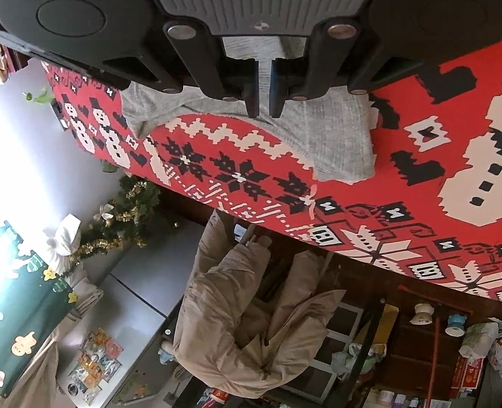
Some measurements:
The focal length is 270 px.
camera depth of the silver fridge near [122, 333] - 1251 millimeters
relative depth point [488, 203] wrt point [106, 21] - 109 millimeters
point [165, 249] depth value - 1589 millimeters
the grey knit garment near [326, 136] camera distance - 180 millimeters
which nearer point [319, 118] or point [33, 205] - point [319, 118]
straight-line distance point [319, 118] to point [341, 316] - 1665 millimeters
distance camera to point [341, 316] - 1549 millimeters
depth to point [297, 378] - 1355 millimeters
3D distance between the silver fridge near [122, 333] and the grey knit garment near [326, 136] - 1522 millimeters
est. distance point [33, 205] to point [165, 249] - 828 millimeters
